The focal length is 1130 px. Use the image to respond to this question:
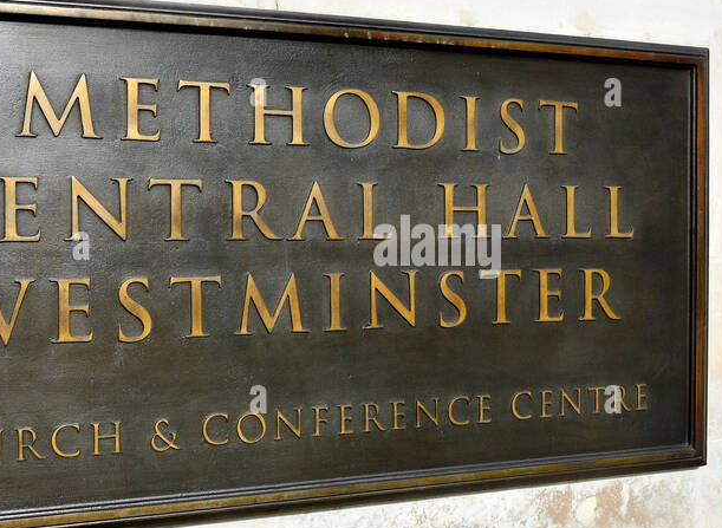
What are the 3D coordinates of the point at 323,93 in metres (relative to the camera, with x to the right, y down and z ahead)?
(-0.11, -0.51, 3.47)

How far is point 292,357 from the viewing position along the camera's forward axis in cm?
343

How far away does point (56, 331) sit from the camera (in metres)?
3.18

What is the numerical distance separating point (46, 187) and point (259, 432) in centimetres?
93

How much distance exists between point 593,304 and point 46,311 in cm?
181

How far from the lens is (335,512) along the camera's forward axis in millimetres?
3471

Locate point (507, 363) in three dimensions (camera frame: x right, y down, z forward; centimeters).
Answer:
(49, 33, 373)

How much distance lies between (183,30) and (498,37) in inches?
39.9

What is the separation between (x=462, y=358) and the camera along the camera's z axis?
12.0 feet

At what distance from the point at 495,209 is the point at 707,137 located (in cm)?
89

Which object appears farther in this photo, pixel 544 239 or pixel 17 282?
pixel 544 239

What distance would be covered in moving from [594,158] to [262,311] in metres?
1.30

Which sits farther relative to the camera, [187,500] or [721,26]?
[721,26]

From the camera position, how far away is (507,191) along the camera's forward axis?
3.73 metres

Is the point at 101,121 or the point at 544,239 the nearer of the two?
the point at 101,121

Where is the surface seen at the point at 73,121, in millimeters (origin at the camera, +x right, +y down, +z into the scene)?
(-787, -392, 3191)

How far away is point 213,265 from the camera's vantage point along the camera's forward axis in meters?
3.34

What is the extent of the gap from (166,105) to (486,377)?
134 cm

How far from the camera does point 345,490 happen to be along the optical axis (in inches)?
136

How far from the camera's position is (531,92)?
3746 mm

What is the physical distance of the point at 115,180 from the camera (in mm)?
3234
